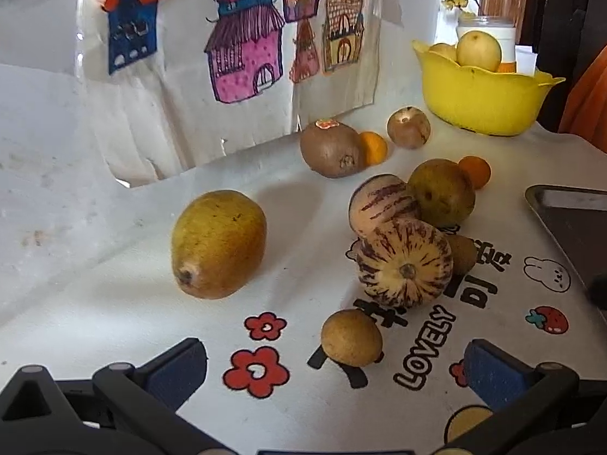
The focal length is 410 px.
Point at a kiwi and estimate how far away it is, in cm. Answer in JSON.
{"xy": [332, 149], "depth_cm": 33.5}
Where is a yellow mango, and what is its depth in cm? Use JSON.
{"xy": [217, 243], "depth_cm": 19.5}
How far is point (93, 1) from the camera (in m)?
0.163
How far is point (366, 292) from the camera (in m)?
0.220
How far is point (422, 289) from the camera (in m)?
0.208
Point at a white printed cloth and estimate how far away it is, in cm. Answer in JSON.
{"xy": [125, 303], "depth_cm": 20.7}
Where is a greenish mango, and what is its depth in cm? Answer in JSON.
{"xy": [441, 193], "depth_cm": 26.9}
